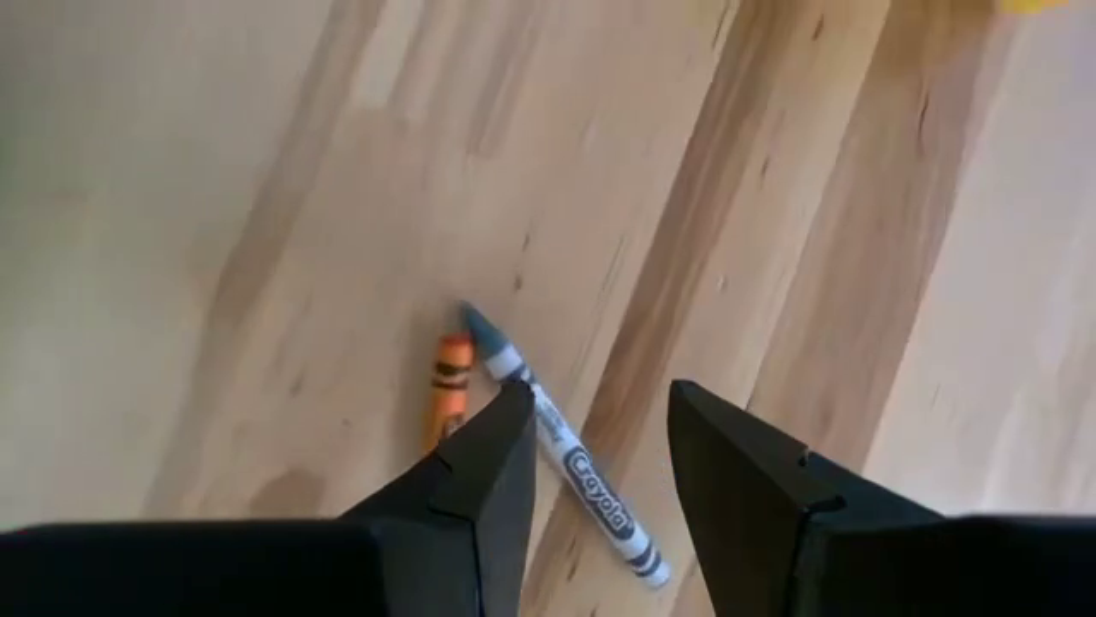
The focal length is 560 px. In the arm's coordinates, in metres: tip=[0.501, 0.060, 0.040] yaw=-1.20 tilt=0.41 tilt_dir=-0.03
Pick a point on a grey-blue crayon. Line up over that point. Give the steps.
Grey-blue crayon: at (562, 449)
Spot straight below the gripper: (572, 380)
Offset right in the picture ≈ -0.003 m
Offset up in the picture ≈ -0.017 m
Picture right, in the arm's axes = (cos(yaw), sin(yaw)) = (cos(-1.20), sin(-1.20)) = (0.362, -0.932)
Picture up, in the arm's axes = (-sin(yaw), cos(yaw)) = (0.932, 0.362)
Move = offset right × picture right + offset up × picture up = -0.003 × (0.362, -0.932) + (-0.017) × (0.932, 0.362) = (-0.017, -0.003) m
New position = tip + move = (0.501, 0.060) + (-0.017, -0.003) = (0.484, 0.057) m
Length of the move = √((-0.017)² + (-0.003)²) = 0.017 m
Lined up before the move (within 0.02 m)? 0.017 < 0.02, so yes
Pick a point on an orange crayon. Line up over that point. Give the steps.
Orange crayon: at (449, 381)
Spot straight below the gripper: (572, 380)
Offset right in the picture ≈ -0.032 m
Offset up in the picture ≈ 0.002 m
Picture right, in the arm's axes = (cos(yaw), sin(yaw)) = (cos(-1.20), sin(-1.20)) = (0.362, -0.932)
Picture up, in the arm's axes = (-sin(yaw), cos(yaw)) = (0.932, 0.362)
Move = offset right × picture right + offset up × picture up = -0.032 × (0.362, -0.932) + 0.002 × (0.932, 0.362) = (-0.010, 0.031) m
New position = tip + move = (0.501, 0.060) + (-0.010, 0.031) = (0.491, 0.091) m
Length of the move = √((-0.010)² + 0.031²) = 0.033 m
Lined up before the move (within 0.02 m)? 0.033 ≥ 0.02, so no
